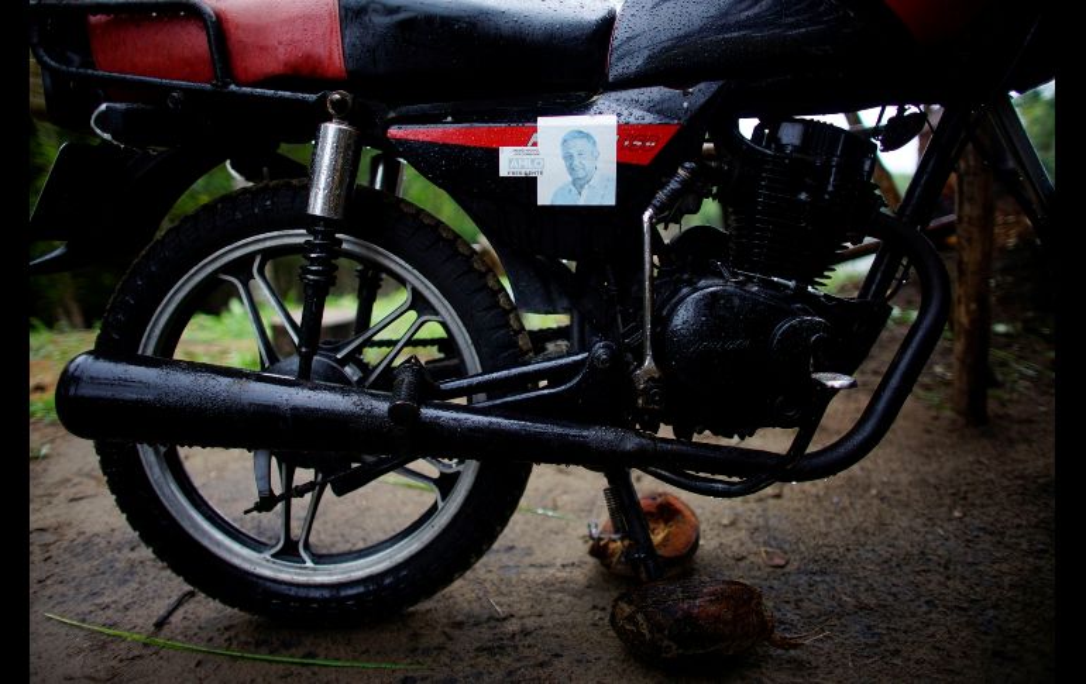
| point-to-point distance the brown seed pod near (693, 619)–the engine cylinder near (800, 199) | 22.8 inches |
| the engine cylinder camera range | 41.0 inches |
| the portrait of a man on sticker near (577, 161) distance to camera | 40.9 inches |
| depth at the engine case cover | 40.7 inches |
